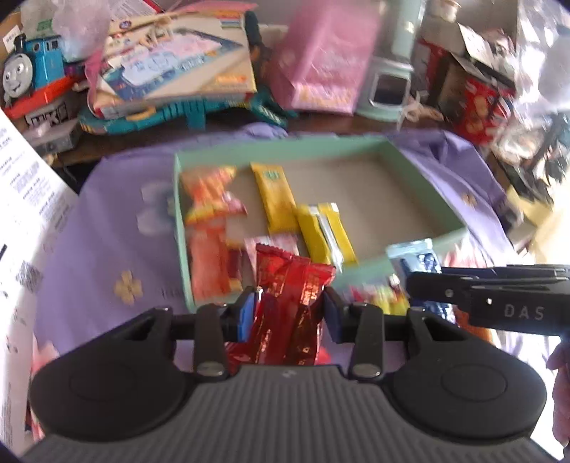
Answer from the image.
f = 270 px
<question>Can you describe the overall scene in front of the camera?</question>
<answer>An open, pale green box holding several red, orange and yellow packets sits on a purple flowered cloth, with more packets lying near it. Behind it is a cluttered dark surface with a clock, a flat illustrated box, a pink object and other household items. Part of another black device and a person's fingers show at the right edge.</answer>
<question>Looking at this photo, what's the depth of the purple flowered cloth located at (107, 221) (cm)? Answer in a sentence.</question>
<answer>The distance between the lens and the purple flowered cloth located at (107, 221) is 32.2 cm.</answer>
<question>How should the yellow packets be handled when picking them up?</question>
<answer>Grip them gently near an edge so the thin wrapping and whatever is inside don't get crushed.</answer>
<question>distance camera the mint green box located at (363, 144)
I need it in cm. Answer in a sentence.</question>
<answer>From the lens, the mint green box located at (363, 144) is about 46.0 cm away.</answer>
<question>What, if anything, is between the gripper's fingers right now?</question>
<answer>A shiny red packet is between the gripper's fingers.</answer>
